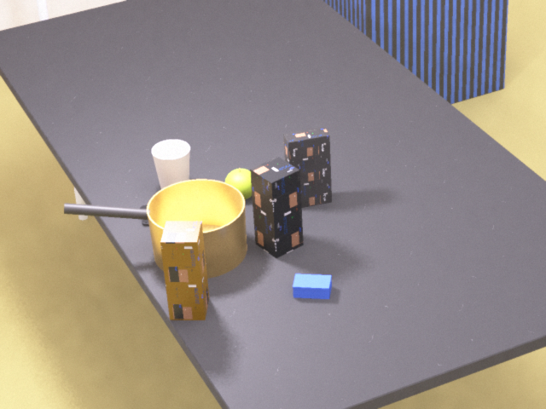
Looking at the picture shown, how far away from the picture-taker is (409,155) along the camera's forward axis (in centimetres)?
311.8

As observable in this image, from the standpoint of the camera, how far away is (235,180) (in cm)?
296.2

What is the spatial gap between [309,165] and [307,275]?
0.978 feet

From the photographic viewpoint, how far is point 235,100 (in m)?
3.374

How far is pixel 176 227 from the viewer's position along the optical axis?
8.506 feet

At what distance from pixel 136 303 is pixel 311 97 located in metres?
0.800

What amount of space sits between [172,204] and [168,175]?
0.116 metres

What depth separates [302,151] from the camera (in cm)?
288.4

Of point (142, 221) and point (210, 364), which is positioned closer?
point (210, 364)

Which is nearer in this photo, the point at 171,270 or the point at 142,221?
the point at 171,270

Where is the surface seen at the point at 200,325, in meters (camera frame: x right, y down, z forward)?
(-0.141, 0.235, 2.640)

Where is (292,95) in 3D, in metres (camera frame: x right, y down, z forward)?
(0.048, -0.271, 3.384)

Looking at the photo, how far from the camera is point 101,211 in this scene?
2.763m

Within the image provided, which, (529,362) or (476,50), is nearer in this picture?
(529,362)

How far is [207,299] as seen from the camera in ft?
8.817

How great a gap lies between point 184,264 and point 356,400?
0.419 metres

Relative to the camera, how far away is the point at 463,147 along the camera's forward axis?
313.4 cm

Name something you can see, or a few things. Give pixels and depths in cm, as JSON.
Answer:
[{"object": "block", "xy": [312, 286], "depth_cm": 267.9}, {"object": "pot", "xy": [190, 206], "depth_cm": 289.5}]
